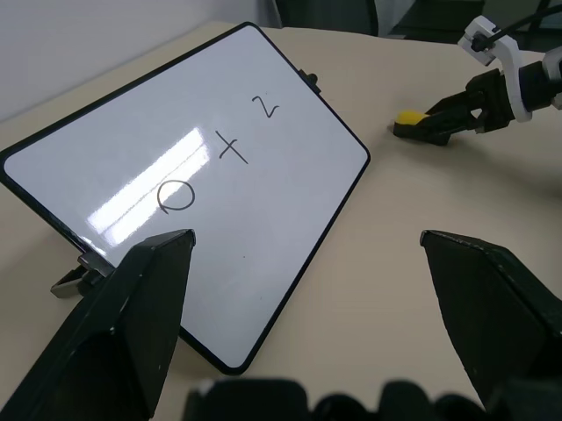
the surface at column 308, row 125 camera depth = 347 millimeters
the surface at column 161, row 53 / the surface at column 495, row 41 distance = 564 millimeters
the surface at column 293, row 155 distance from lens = 322 millimeters
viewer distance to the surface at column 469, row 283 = 79 millimeters
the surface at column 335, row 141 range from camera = 362 millimeters
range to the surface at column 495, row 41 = 327 millimeters
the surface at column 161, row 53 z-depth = 660 millimeters
